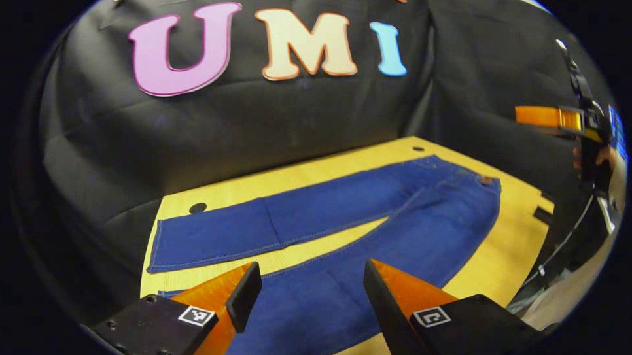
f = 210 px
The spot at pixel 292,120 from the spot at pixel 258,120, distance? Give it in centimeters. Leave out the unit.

9.8

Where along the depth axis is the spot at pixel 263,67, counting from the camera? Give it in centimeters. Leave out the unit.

46.5

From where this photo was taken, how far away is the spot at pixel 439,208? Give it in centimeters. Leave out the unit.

41.2

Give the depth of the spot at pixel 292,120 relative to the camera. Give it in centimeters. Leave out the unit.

57.5

